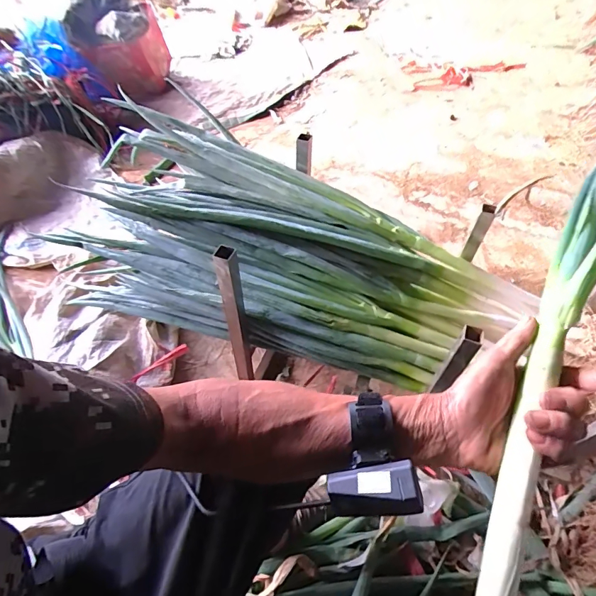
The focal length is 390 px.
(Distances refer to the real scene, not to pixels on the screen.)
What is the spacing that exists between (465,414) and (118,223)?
1.22 m

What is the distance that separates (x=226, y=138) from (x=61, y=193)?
0.84 m

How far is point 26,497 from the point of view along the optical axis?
0.24m

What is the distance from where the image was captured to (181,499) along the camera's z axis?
1.272 feet

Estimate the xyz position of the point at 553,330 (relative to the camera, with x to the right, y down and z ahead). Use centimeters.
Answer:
(21.7, 2.7, 33.5)

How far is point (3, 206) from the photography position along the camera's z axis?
1.25 m

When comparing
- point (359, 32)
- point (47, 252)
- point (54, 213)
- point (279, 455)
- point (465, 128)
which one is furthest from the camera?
point (359, 32)

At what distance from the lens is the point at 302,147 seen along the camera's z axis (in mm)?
767

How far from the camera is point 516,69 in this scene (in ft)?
6.68

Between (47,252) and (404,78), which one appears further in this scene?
(404,78)

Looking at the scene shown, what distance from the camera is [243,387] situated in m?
0.36

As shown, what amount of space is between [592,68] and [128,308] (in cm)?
251.1

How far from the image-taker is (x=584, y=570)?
0.66 meters

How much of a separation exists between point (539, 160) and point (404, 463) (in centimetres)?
165.9

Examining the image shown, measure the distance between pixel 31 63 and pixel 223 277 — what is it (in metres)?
1.32

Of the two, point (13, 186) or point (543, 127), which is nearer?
point (13, 186)

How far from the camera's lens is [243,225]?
71.2cm

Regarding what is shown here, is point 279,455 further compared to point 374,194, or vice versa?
point 374,194

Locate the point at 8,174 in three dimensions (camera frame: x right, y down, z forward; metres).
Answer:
(-0.914, -0.392, 1.245)

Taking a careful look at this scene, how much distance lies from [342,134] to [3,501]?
5.368ft

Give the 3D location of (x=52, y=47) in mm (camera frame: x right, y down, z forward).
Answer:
(-904, -925, 1452)

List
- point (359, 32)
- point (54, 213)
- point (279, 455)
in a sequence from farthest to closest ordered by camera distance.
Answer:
point (359, 32) → point (54, 213) → point (279, 455)

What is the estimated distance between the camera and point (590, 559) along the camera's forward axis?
0.68 metres
